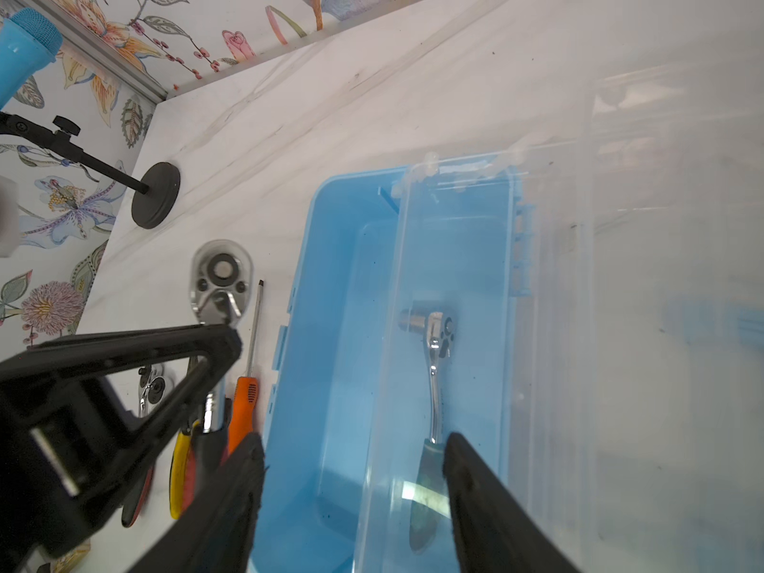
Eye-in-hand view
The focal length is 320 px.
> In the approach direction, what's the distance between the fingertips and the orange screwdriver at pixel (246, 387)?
17.7cm
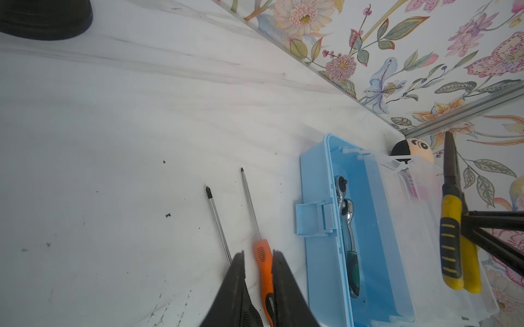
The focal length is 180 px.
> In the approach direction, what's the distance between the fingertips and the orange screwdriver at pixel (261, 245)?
10.4cm
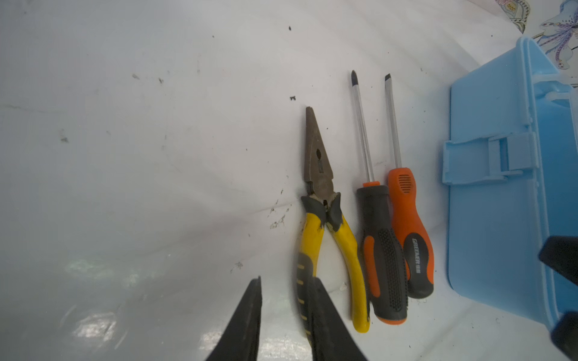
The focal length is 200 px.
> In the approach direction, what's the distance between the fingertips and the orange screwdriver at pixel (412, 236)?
6.4cm
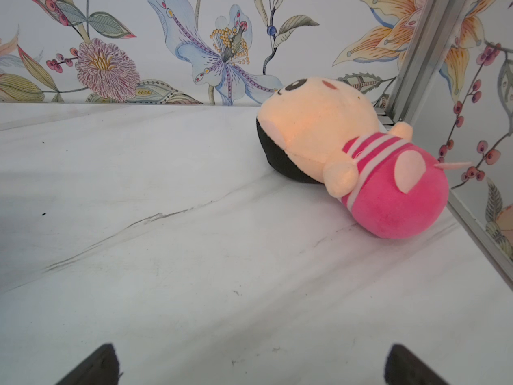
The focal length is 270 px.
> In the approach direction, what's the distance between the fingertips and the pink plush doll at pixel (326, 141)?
16.8cm
